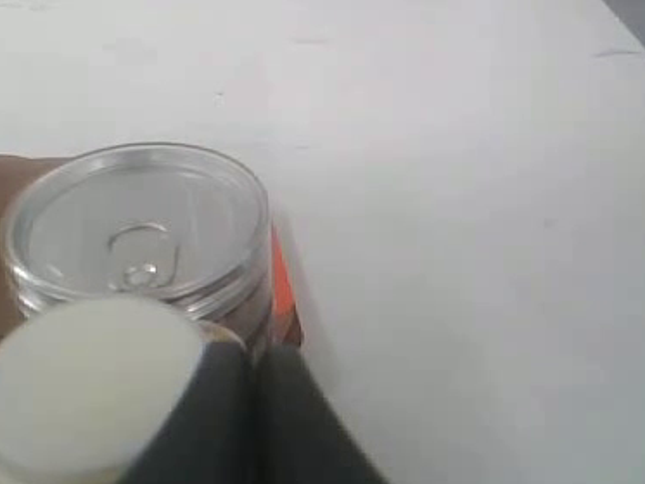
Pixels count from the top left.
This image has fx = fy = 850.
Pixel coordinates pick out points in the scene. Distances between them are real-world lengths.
Distance, the spot at column 132, row 339 to the spot at column 277, row 54?
=> 18.7 inches
Report the depth value at the spot at column 255, row 73.
=> 22.1 inches
how far away is the spot at column 300, row 222 from the camera in this shot
=> 16.7 inches
Range to the spot at column 132, row 339?
=> 5.2 inches
Along the optical axis, what's the offset from the spot at column 293, row 191 to the spot at column 40, row 73?
=> 4.6 inches
